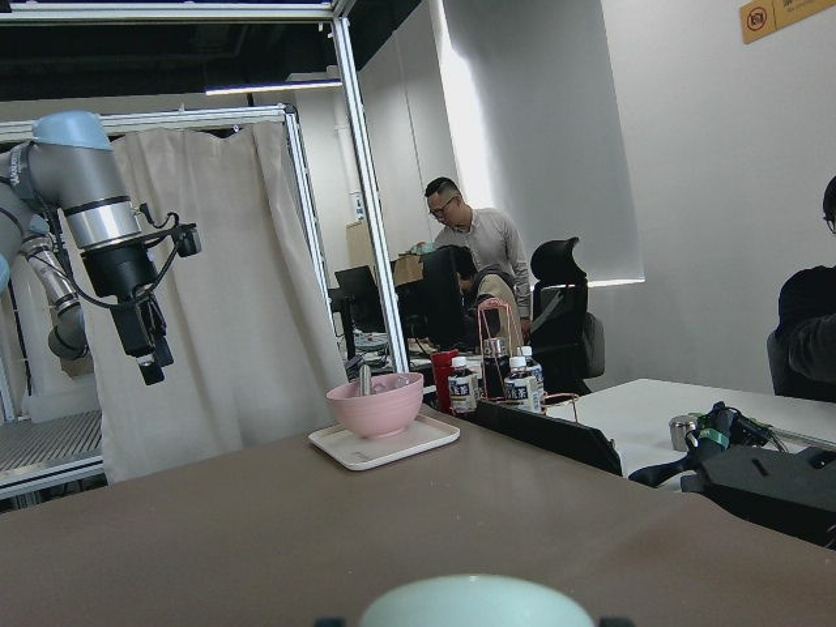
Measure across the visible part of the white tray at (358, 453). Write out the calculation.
Real size ≈ 26.4 cm
Opposite edges: (324, 450), (459, 433)
Size in the image = √((459 − 324)² + (450 − 433)²) = 136 px
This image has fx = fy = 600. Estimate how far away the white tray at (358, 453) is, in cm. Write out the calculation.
Depth = focal length × real size / size in the image = 600 × 26.4 / 136 = 116.5 cm
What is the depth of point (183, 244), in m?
0.715
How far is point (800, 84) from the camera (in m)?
2.355
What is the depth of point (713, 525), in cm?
61.4
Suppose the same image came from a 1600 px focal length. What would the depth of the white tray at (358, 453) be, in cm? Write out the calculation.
Depth = focal length × real size / size in the image = 1600 × 26.4 / 136 = 310.6 cm
